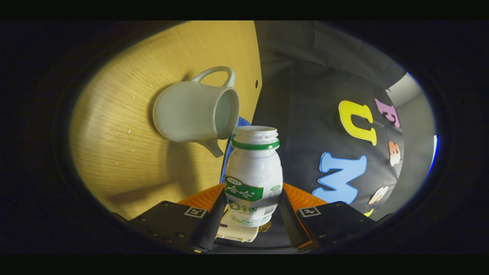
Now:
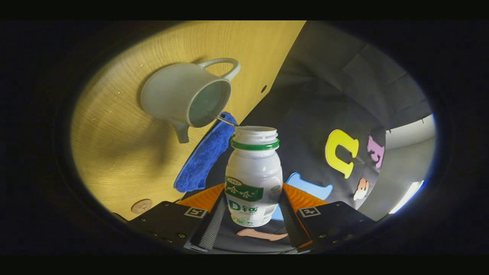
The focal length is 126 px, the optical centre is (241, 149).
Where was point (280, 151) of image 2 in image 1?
[298, 135]
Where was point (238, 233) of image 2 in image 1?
hidden
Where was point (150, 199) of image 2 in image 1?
hidden
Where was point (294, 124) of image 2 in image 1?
[298, 106]
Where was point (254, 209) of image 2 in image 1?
moved
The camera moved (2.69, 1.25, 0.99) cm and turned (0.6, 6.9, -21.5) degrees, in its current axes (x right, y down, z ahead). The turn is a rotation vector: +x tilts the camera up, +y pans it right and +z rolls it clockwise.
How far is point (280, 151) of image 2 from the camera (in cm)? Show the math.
In image 1: (298, 135)
Lens distortion: small
With the camera's turn undone = (298, 135) rotated by (-0.6, -6.9, 21.5) degrees = (282, 155)
Parallax in y = 155 - 151 = 4 px, too small to triangulate
Depth ≈ 56.2 cm
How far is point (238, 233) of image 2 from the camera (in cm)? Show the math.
In image 1: hidden, so can't triangulate
Depth ≈ 42.2 cm
